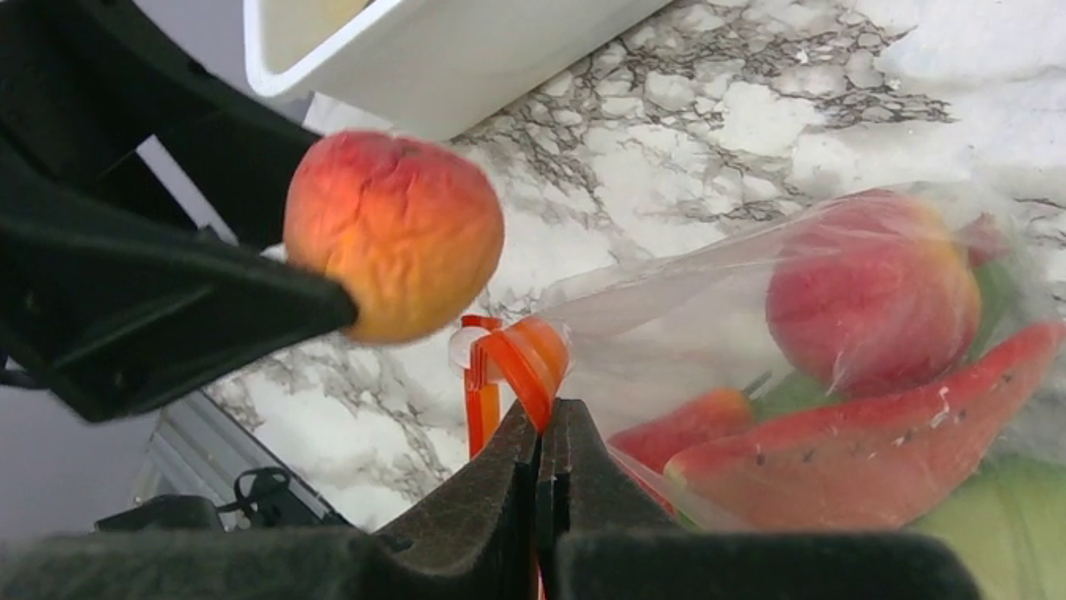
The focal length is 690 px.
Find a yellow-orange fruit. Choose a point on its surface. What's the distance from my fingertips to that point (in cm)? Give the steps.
Where the fingertips would meet: pixel (549, 411), depth ≈ 14.9 cm
Yellow-orange fruit: pixel (392, 218), depth ≈ 17.8 cm
Forward = object depth - fingertip depth = 17.8 - 14.9 = 2.9 cm
Right of the fingertips ≈ -4.2 cm
Down from the fingertips ≈ -4.6 cm
Straight-line distance = sqrt(forward^2 + right^2 + down^2) = sqrt(2.9^2 + (-4.2)^2 + (-4.6)^2) = 6.9 cm
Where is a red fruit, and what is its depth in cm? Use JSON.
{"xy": [853, 465], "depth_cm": 29.3}
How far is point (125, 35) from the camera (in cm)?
21.1
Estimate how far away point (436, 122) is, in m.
0.492
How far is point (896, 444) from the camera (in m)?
0.296
